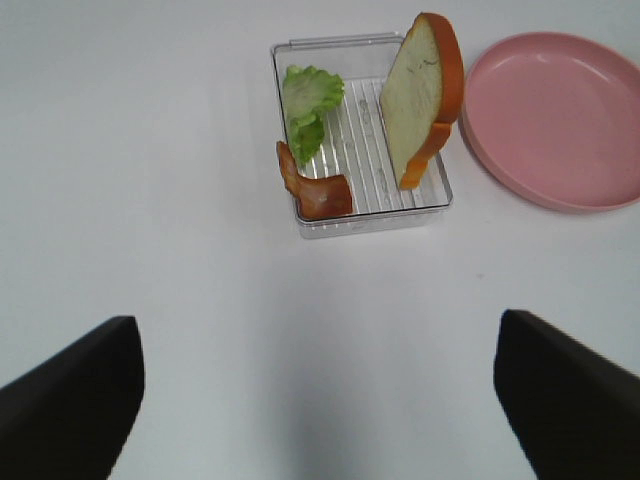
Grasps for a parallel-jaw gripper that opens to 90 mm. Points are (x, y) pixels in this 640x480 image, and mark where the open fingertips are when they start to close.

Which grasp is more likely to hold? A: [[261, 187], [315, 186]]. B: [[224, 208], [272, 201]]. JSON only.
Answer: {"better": "A", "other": "misses"}

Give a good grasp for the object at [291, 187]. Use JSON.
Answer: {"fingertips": [[264, 183], [310, 175]]}

